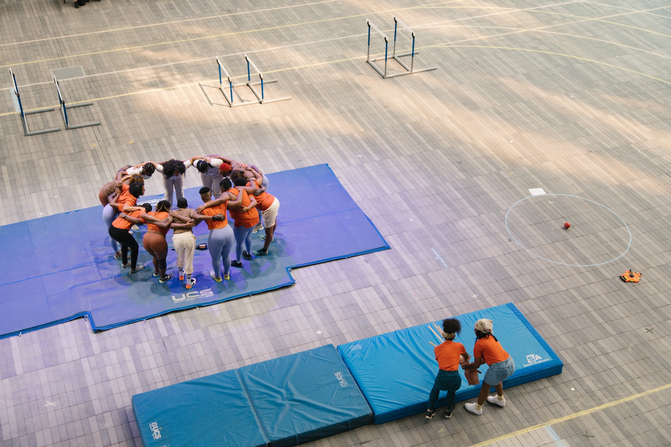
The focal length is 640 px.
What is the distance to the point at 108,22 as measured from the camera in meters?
16.5

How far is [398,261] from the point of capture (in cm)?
1006

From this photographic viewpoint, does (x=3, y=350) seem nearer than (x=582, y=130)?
Yes

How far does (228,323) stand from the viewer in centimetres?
891

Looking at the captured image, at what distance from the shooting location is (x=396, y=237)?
1050 cm

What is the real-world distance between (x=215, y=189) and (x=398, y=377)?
4.44 meters

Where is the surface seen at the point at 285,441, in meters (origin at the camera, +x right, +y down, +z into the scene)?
(-0.57, 2.48, 7.24)

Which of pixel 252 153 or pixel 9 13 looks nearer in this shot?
pixel 252 153

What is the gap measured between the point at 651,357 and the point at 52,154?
35.0ft

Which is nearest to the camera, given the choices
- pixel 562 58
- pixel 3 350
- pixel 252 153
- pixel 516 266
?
pixel 3 350

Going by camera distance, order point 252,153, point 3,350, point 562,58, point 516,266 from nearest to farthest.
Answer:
1. point 3,350
2. point 516,266
3. point 252,153
4. point 562,58

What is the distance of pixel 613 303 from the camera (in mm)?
9430

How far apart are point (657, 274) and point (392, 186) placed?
4.56 meters

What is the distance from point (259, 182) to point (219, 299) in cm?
180

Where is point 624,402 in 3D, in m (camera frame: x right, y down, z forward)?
(3.65, 2.26, 8.03)

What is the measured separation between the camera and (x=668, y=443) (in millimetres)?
7539

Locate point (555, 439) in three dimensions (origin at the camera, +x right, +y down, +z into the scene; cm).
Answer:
(262, 258, 759)

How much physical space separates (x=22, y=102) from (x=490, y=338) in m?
11.0

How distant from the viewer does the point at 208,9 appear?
17.4 meters

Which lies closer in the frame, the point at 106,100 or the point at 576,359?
the point at 576,359

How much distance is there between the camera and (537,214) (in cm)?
1105

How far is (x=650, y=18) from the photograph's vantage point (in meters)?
17.7

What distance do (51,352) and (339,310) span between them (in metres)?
3.90
